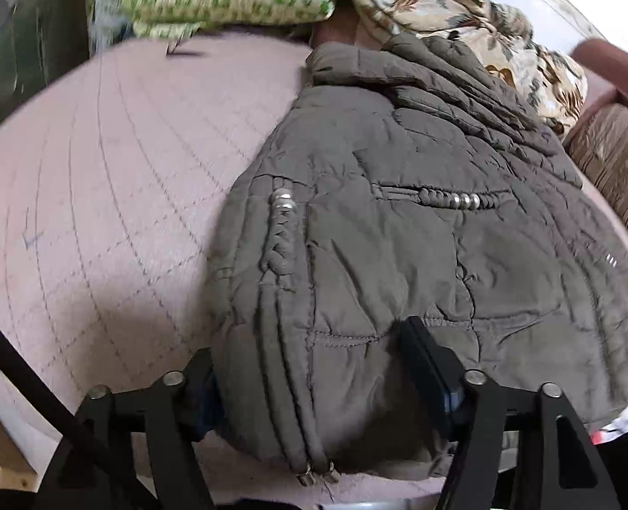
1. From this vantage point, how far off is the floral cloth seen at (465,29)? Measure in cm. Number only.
46.5
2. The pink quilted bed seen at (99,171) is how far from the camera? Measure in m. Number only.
0.170
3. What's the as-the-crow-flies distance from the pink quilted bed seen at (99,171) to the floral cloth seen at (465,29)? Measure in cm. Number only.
80.5
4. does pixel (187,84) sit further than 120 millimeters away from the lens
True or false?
true
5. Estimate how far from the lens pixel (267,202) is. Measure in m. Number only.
0.134
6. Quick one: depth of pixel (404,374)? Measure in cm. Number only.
9.5
